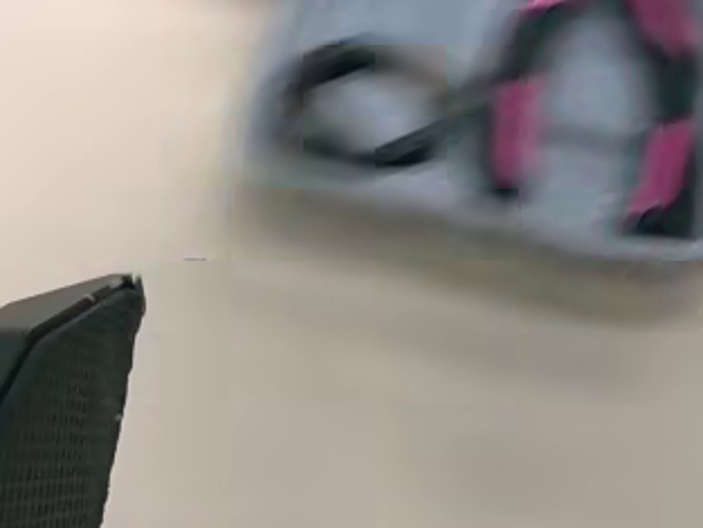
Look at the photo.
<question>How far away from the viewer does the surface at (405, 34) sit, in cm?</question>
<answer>24.3 centimetres</answer>
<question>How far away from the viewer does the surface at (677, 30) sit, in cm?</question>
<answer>23.6 centimetres</answer>
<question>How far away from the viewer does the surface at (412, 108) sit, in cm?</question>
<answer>22.8 centimetres</answer>
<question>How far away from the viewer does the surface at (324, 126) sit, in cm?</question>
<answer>22.3 centimetres</answer>
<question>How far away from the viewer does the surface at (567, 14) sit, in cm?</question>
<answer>24.4 centimetres</answer>
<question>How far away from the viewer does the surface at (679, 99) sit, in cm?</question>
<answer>22.5 centimetres</answer>
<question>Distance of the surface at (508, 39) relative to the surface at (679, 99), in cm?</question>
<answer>4.8 centimetres</answer>
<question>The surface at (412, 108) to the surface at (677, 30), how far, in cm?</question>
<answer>7.8 centimetres</answer>
